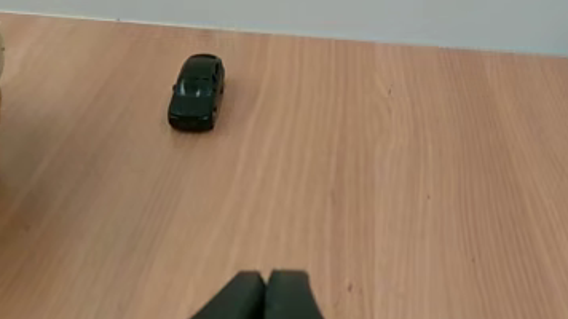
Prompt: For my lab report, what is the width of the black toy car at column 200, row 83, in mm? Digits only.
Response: 30

